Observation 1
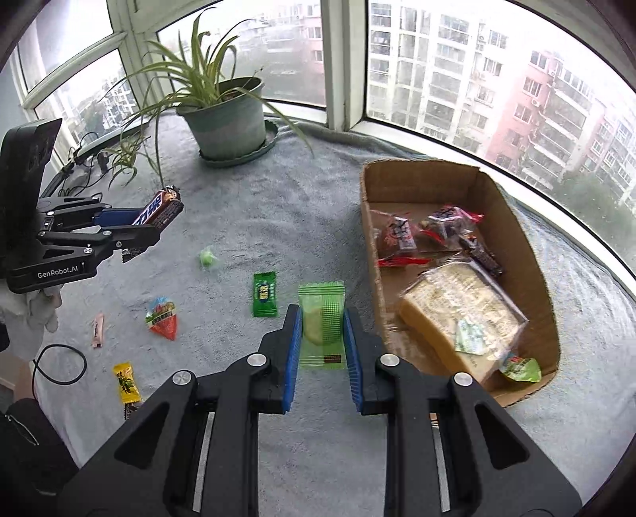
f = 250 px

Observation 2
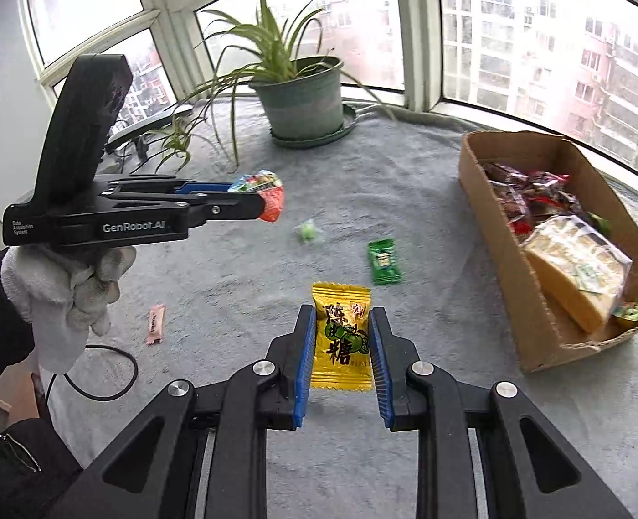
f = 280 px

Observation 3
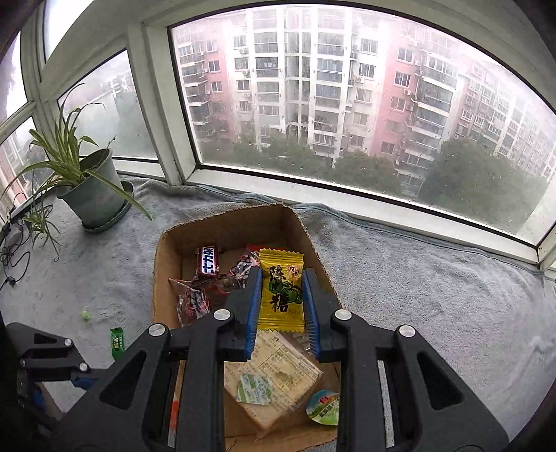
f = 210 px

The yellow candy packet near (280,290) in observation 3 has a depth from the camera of eleven centimetres.
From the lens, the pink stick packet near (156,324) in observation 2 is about twenty-seven centimetres away.
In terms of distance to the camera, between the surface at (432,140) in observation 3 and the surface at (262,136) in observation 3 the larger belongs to the surface at (262,136) in observation 3.
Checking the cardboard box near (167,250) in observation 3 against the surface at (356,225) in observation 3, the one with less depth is the cardboard box near (167,250) in observation 3.
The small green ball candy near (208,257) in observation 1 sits twenty-six centimetres from the camera.
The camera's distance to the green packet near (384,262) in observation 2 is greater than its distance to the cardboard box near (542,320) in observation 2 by twelve centimetres.
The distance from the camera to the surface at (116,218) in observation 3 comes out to thirty-three centimetres.
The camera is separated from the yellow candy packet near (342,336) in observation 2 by twelve centimetres.
